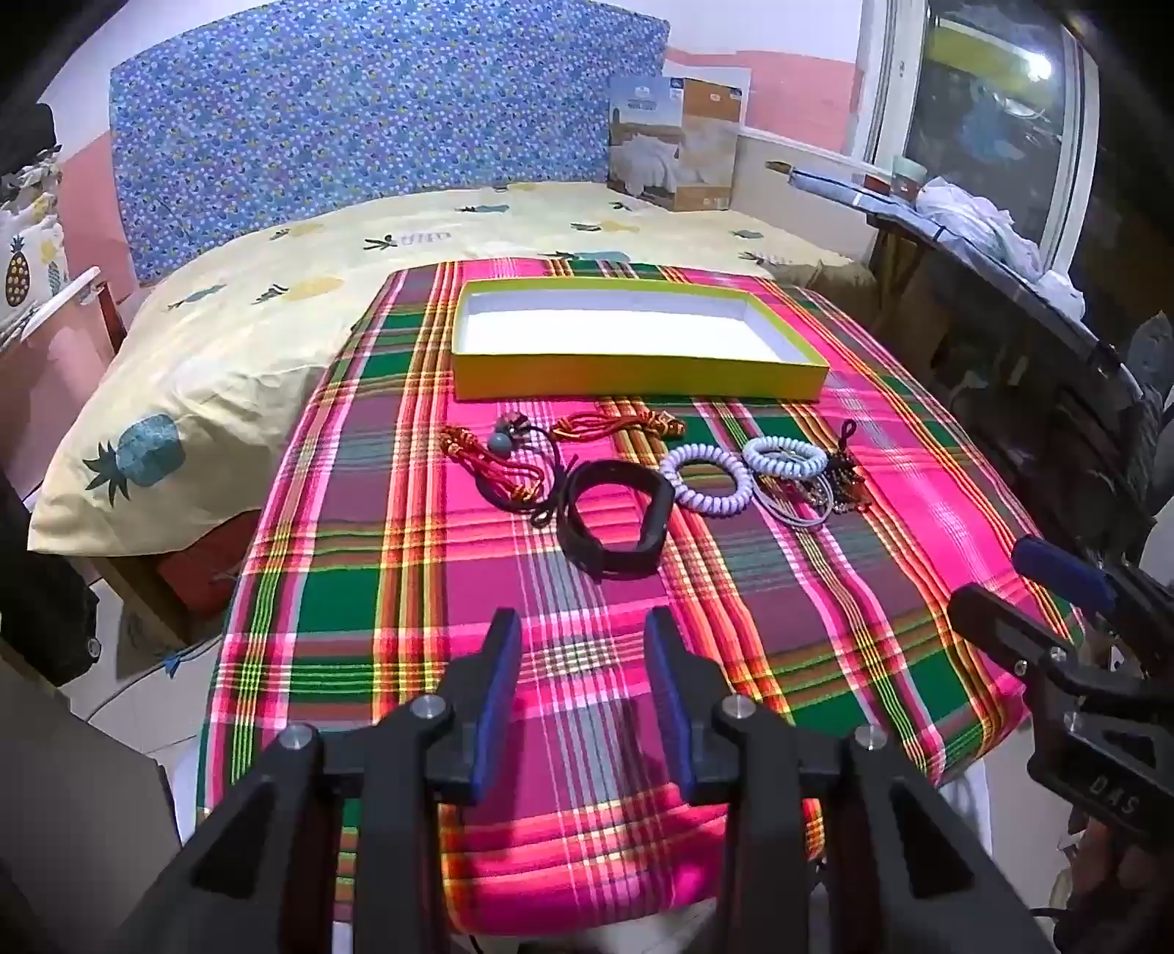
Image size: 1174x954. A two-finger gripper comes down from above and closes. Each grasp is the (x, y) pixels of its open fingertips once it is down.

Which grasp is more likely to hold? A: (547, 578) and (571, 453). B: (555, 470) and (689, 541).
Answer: B

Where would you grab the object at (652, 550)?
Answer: [[559, 476], [679, 558]]

